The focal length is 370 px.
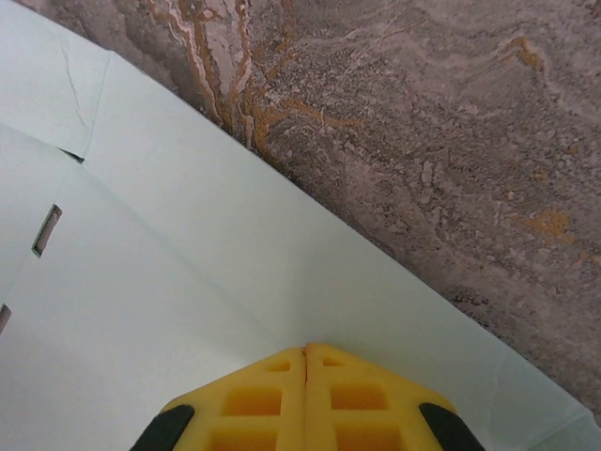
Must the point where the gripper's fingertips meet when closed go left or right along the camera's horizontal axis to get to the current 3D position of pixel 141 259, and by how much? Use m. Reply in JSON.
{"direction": "left", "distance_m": 0.051}

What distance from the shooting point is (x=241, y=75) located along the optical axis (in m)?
0.103

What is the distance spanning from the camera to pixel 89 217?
12.0 cm

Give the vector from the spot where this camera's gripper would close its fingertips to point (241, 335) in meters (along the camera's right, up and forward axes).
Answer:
(-0.018, 0.004, 0.011)

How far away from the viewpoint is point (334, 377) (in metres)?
0.074

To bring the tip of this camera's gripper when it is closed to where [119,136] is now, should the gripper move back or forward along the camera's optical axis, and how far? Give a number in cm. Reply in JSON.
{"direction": "forward", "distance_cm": 1.8}

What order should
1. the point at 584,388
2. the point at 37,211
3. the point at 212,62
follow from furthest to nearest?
the point at 37,211 → the point at 212,62 → the point at 584,388

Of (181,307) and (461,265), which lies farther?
(181,307)

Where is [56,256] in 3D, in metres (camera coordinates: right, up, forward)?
(-0.085, -0.010, 0.126)

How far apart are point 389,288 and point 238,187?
0.048 metres

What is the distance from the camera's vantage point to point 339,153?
0.315ft

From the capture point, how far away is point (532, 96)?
82 mm

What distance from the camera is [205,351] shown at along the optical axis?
0.356ft

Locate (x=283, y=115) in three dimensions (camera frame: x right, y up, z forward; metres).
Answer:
(-0.005, 0.030, 0.100)

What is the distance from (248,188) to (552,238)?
7.5 cm

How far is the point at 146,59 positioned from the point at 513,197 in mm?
110

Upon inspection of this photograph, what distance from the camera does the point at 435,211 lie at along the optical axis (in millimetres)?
90

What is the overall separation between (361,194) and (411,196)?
1.3 centimetres

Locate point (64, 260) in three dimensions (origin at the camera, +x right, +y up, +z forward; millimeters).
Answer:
(-82, -12, 125)

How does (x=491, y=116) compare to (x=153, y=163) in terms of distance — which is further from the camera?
(x=153, y=163)

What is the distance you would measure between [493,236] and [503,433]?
1.78 inches

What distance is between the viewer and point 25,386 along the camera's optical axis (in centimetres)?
13.5

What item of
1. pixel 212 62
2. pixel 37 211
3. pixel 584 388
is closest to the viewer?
pixel 584 388

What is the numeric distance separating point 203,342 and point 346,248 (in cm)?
5.2

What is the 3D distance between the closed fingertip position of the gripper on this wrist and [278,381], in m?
0.022

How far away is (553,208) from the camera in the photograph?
0.270ft

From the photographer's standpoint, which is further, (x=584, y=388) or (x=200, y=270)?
(x=200, y=270)
